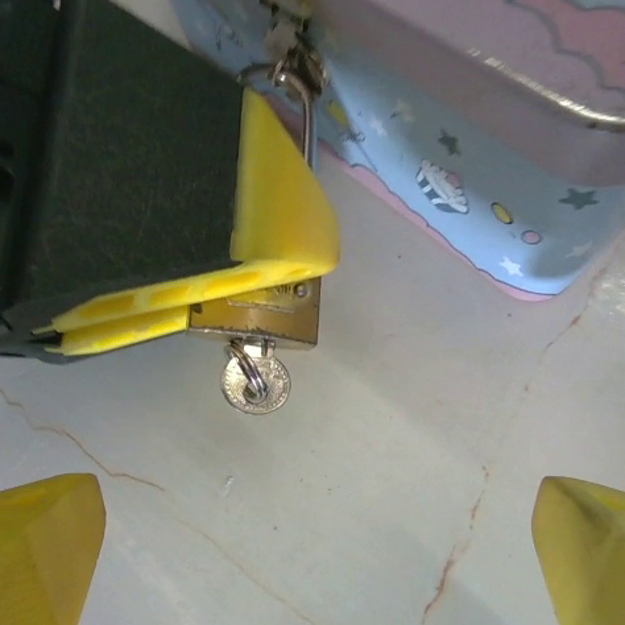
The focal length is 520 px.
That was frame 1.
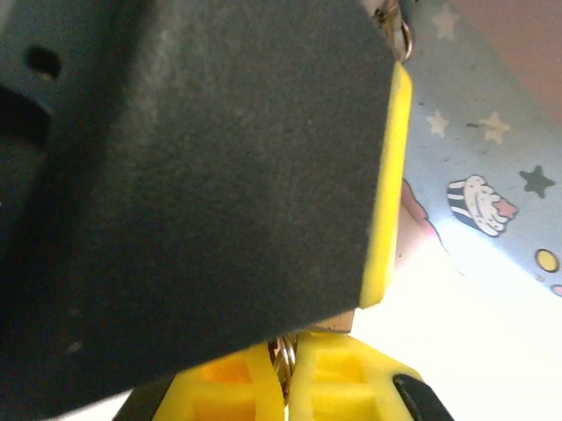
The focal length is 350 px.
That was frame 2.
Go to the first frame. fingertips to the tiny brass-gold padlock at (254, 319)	Left: 1 centimeter, up: 2 centimeters, forward: 3 centimeters
